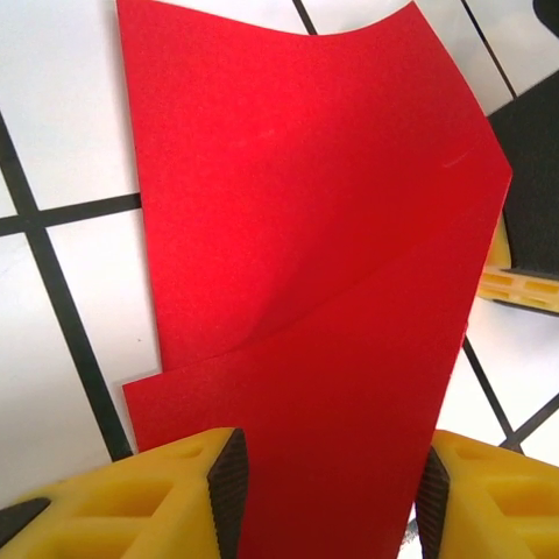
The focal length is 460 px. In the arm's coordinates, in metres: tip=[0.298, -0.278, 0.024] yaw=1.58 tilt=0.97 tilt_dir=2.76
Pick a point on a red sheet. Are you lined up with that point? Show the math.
Red sheet: at (323, 175)
Where the gripper would land if lowered vertically: (318, 451)
Error right in the picture ~ 0.004 m
Error up in the picture ~ 0.076 m
Picture right, in the arm's axes = (cos(yaw), sin(yaw)) = (cos(1.58), sin(1.58)) = (-0.009, 1.000)
Picture up, in the arm's axes = (-sin(yaw), cos(yaw)) = (-1.000, -0.009)
Move = error right * picture right + error up * picture up = 0.004 * (-0.009, 1.000) + 0.076 * (-1.000, -0.009) = (-0.076, 0.003) m
New position = tip + move = (0.298, -0.278) + (-0.076, 0.003) = (0.222, -0.275) m
Length of the move = sqrt((-0.076)**2 + 0.003**2) = 0.076 m
Lined up (within 0.02 m)? 0.076 >= 0.02, so no
